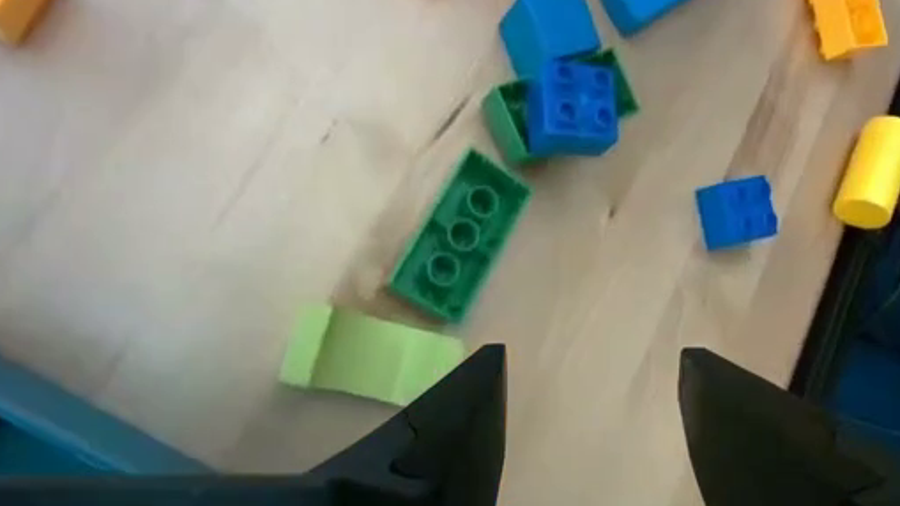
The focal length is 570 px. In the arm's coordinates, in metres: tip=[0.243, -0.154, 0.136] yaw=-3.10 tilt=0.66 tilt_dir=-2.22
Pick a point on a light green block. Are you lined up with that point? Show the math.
Light green block: pixel (366, 354)
Where the gripper would land if it went straight down: (415, 363)
Offset right in the picture ≈ -0.017 m
Offset up in the picture ≈ 0.004 m
Picture right, in the arm's axes = (cos(yaw), sin(yaw)) = (cos(-3.10), sin(-3.10)) = (-0.999, -0.042)
Picture up, in the arm's axes = (-sin(yaw), cos(yaw)) = (0.042, -0.999)
Move = offset right × picture right + offset up × picture up = -0.017 × (-0.999, -0.042) + 0.004 × (0.042, -0.999) = (0.017, -0.003) m
Target = tip + move = (0.243, -0.154) + (0.017, -0.003) = (0.260, -0.157) m
Length of the move = √(0.017² + (-0.003)²) = 0.017 m
Lined up (within 0.02 m)? 0.017 < 0.02, so yes
